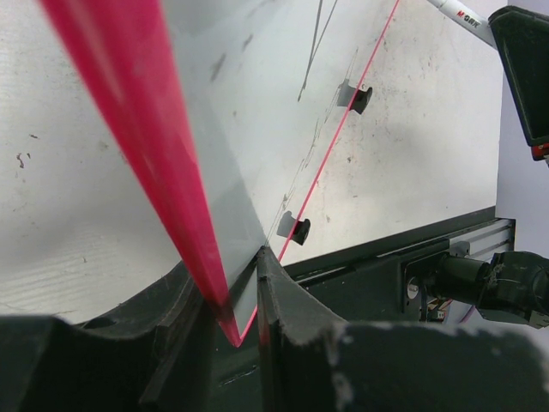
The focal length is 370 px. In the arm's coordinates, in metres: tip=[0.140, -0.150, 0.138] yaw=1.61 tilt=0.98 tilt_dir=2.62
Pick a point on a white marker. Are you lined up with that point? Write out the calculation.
White marker: at (477, 27)
Going straight down, the gripper lands at: (118, 218)
Offset right in the picture ≈ 0.175 m
Offset up in the picture ≈ 0.124 m
Picture right, in the arm's axes = (cos(yaw), sin(yaw)) = (cos(1.61), sin(1.61)) = (-0.039, 0.999)
Picture up, in the arm's axes = (-sin(yaw), cos(yaw)) = (-0.999, -0.039)
Move = offset right × picture right + offset up × picture up = 0.175 × (-0.039, 0.999) + 0.124 × (-0.999, -0.039) = (-0.131, 0.170) m
New position = tip + move = (0.140, -0.150) + (-0.131, 0.170) = (0.009, 0.020) m
Distance to move = √((-0.131)² + 0.170²) = 0.215 m
Lined up (within 0.02 m)? 0.215 ≥ 0.02, so no
